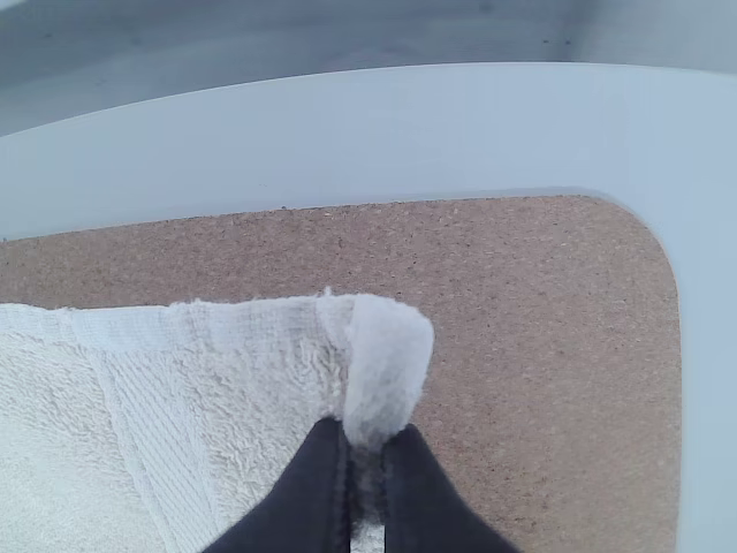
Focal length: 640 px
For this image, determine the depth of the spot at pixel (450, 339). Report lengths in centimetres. 22.4
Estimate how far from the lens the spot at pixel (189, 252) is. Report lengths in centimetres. 23.3
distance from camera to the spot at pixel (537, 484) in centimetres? 21.7
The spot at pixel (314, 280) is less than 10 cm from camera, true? No.
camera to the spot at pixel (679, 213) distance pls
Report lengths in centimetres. 22.7
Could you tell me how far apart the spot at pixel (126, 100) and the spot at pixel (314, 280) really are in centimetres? 12.2
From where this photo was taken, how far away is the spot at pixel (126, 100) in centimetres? 25.0
